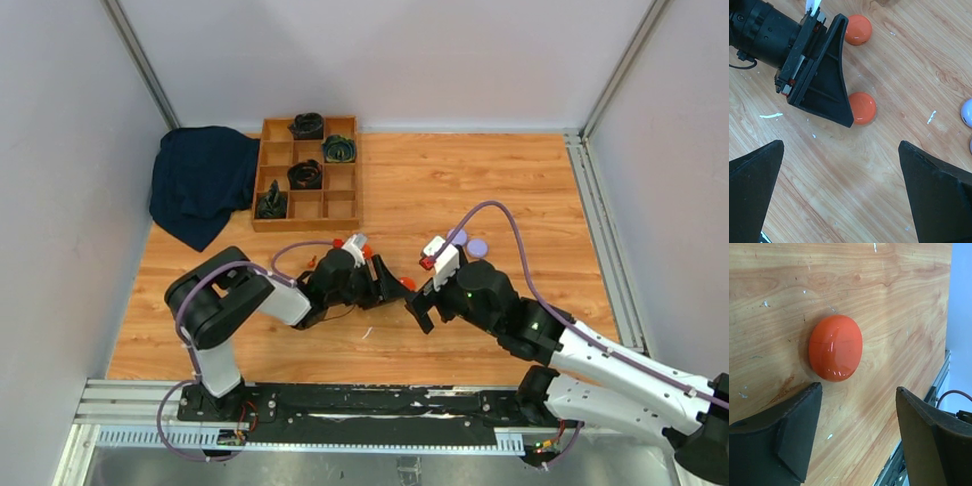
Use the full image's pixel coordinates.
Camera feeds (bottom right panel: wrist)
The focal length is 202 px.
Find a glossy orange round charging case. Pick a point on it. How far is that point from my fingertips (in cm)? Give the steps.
Where the fingertips would meet: pixel (855, 389), depth ≈ 14.9 cm
Glossy orange round charging case: pixel (835, 347), depth ≈ 13.4 cm
Forward = object depth - fingertip depth = 13.4 - 14.9 = -1.5 cm
Right of the fingertips ≈ -1.4 cm
Down from the fingertips ≈ -3.0 cm
Straight-line distance = √(forward² + right² + down²) = √((-1.5)² + (-1.4)² + (-3.0)²) = 3.6 cm
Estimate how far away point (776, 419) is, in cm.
8.2
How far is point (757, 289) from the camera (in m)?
0.104
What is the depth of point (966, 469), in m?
0.057
